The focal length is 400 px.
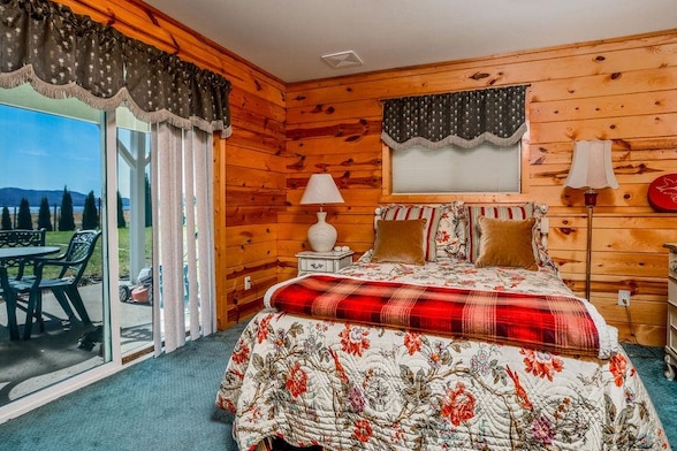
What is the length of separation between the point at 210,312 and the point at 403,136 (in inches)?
86.4

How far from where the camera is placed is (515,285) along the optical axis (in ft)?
6.66

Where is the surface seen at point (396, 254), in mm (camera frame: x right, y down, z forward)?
(414, 208, 2857)

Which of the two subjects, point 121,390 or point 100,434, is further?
point 121,390

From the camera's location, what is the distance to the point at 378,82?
3.69 meters

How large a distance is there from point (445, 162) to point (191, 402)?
2670 mm

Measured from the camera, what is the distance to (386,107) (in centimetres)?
361

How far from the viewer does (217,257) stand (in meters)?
3.16

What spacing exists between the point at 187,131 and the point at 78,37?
90cm

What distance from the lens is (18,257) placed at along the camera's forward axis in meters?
2.12

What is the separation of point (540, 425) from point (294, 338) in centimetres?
94

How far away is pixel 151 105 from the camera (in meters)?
2.44

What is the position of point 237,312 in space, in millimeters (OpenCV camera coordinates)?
(-857, 738, 3407)

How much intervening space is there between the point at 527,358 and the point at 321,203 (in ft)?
7.64

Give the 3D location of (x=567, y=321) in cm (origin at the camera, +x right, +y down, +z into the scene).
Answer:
(76, 32, 134)

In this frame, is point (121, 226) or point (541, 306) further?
point (121, 226)

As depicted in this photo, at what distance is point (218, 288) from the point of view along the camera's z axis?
3187 mm

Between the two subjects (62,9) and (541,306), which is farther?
(62,9)

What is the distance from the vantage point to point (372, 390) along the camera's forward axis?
1.53 meters

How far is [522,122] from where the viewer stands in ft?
10.5

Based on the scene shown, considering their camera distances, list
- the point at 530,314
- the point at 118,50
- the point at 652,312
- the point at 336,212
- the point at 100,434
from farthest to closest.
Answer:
the point at 336,212, the point at 652,312, the point at 118,50, the point at 100,434, the point at 530,314

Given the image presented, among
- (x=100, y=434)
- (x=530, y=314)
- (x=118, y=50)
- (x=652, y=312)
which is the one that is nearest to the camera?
(x=530, y=314)

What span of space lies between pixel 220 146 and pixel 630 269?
10.6ft
